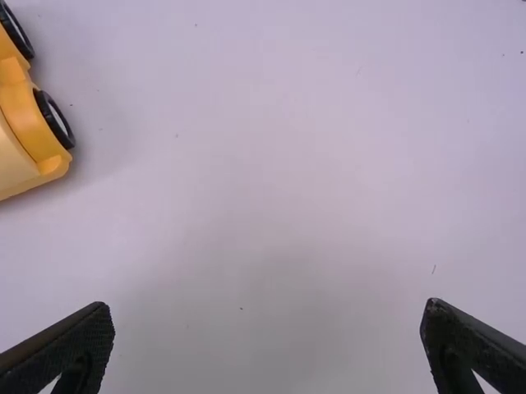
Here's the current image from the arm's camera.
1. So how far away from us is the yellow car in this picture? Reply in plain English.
The camera is 13.0 centimeters from the yellow car.
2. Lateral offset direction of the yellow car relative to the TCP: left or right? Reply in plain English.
Left!
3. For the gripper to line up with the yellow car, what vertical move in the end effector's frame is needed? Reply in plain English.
Jog 3.9 centimeters up.
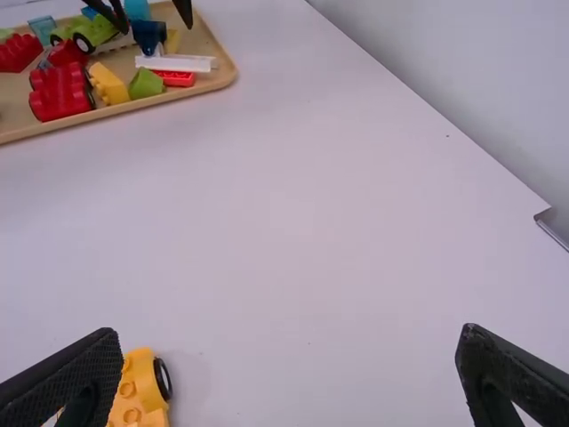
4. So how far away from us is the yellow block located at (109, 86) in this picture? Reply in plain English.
The camera is 39.7 centimeters from the yellow block located at (109, 86).
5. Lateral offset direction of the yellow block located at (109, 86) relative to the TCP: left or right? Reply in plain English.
Left!
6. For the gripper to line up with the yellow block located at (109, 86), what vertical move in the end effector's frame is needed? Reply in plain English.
Jog 3.5 centimeters up.
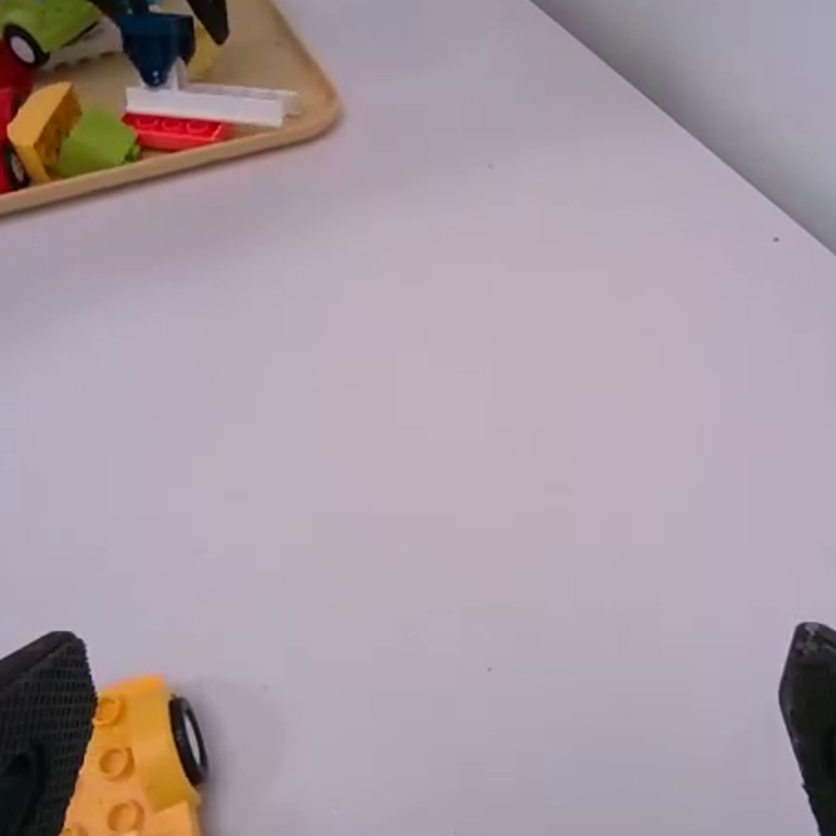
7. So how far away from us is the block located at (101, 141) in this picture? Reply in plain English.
The camera is 40.3 centimeters from the block located at (101, 141).
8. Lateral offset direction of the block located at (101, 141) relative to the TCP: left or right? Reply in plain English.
Left!
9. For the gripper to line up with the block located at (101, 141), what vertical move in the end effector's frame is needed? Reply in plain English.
Jog 3.1 centimeters up.
